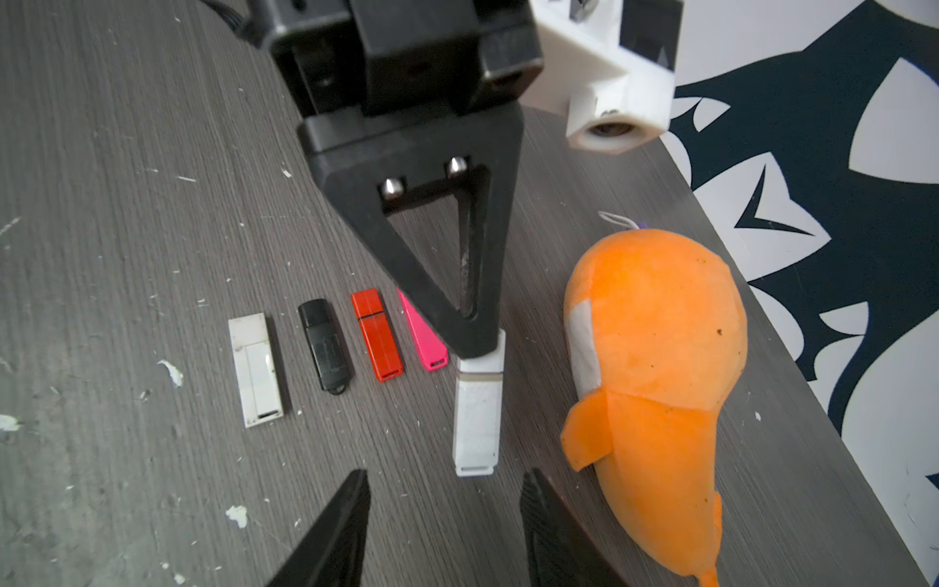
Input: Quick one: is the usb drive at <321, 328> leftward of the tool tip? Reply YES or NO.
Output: YES
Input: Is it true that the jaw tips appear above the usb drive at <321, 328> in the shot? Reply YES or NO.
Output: NO
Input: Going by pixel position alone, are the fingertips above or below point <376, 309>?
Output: below
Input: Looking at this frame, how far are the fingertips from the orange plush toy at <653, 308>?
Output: 15.1cm
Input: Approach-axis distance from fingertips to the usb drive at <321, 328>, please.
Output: 10.4cm
